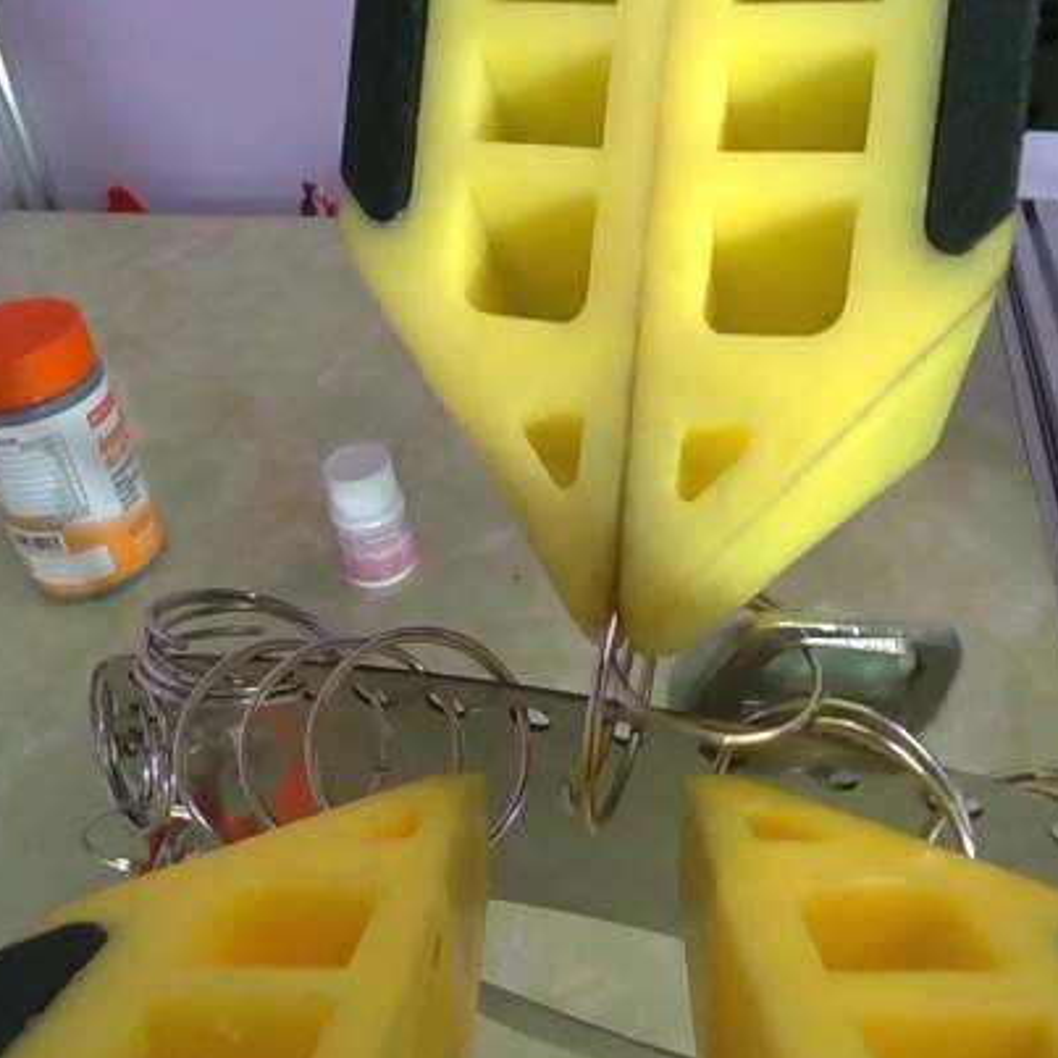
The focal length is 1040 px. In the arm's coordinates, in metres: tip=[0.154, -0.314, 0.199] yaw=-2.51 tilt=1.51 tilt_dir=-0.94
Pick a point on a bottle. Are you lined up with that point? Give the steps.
Bottle: at (19, 366)
Going straight down, the gripper lands at: (581, 760)
Offset right in the picture ≈ -0.202 m
Offset up in the picture ≈ 0.242 m
Picture right, in the arm's axes = (cos(yaw), sin(yaw)) = (cos(-2.51), sin(-2.51)) = (-0.807, -0.590)
Picture up, in the arm's axes = (-sin(yaw), cos(yaw)) = (0.590, -0.807)
Move = offset right × picture right + offset up × picture up = -0.202 × (-0.807, -0.590) + 0.242 × (0.590, -0.807) = (0.306, -0.076) m
Goal = tip + move = (0.154, -0.314) + (0.306, -0.076) = (0.460, -0.390) m
Length of the move = √(0.306² + (-0.076)²) = 0.315 m
Lined up (within 0.02 m)? 0.315 ≥ 0.02, so no
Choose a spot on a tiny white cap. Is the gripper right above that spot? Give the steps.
Tiny white cap: at (363, 489)
Going straight down, the gripper lands at: (581, 760)
Offset right in the picture ≈ -0.093 m
Offset up in the picture ≈ 0.242 m
Picture right, in the arm's axes = (cos(yaw), sin(yaw)) = (cos(-2.51), sin(-2.51)) = (-0.807, -0.590)
Picture up, in the arm's axes = (-sin(yaw), cos(yaw)) = (0.590, -0.807)
Move = offset right × picture right + offset up × picture up = -0.093 × (-0.807, -0.590) + 0.242 × (0.590, -0.807) = (0.218, -0.140) m
Goal = tip + move = (0.154, -0.314) + (0.218, -0.140) = (0.372, -0.454) m
Length of the move = √(0.218² + (-0.140)²) = 0.259 m
Lined up (within 0.02 m)? 0.259 ≥ 0.02, so no
